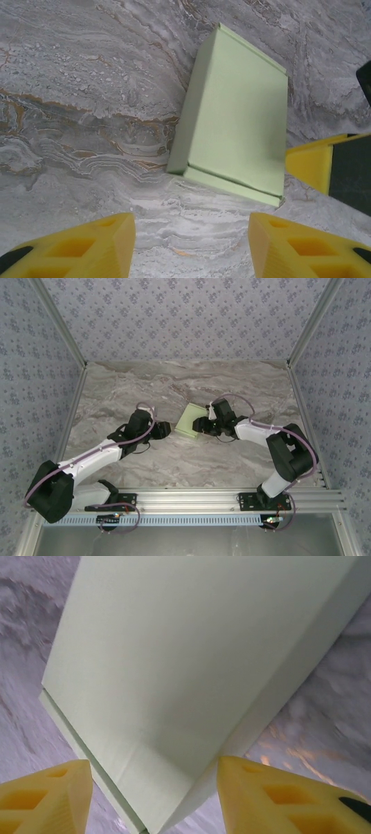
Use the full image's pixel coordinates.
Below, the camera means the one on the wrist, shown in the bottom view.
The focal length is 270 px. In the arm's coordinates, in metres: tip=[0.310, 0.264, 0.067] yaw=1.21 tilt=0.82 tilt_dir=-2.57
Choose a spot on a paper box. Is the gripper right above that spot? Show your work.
Paper box: at (205, 626)
Going straight down, the gripper lands at: (166, 765)
Gap right in the image ~ 0.018 m
Gap up in the image ~ 0.048 m
Image right, in the arm's axes = (cos(yaw), sin(yaw)) = (cos(1.21), sin(1.21)) = (0.353, 0.936)
Image up, in the arm's axes = (-sin(yaw), cos(yaw)) = (-0.936, 0.353)
Move = gap right * image right + gap up * image up = 0.018 * (0.353, 0.936) + 0.048 * (-0.936, 0.353) = (-0.039, 0.034) m
Goal = tip + move = (0.310, 0.264) + (-0.039, 0.034) = (0.271, 0.298) m
Length of the move = sqrt((-0.039)**2 + 0.034**2) = 0.052 m
Lined up (within 0.02 m)? 0.052 >= 0.02, so no
